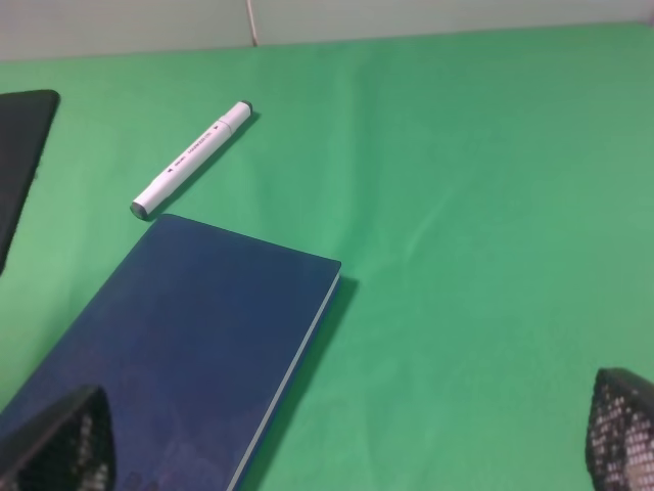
**What's the camera's distance to the surface at <485, 435>?**
about 377 mm

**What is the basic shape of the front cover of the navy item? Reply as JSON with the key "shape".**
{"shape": "rectangle"}

**How far into the scene is the surface at <363, 120>, counting from the camera?**
about 576 mm

**which is nearer, the surface at <222, 451> or the surface at <304, 207>**
the surface at <222, 451>

**How far from the camera would you say the bright green cloth at <489, 205> is?**
about 498 mm

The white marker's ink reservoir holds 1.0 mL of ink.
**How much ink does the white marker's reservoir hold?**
The white marker's reservoir holds 1.0 mL of ink.

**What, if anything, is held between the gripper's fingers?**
The gripper isn't visibly holding anything.

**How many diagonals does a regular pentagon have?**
A regular pentagon has five diagonals.

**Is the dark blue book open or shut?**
The dark blue book is shut.

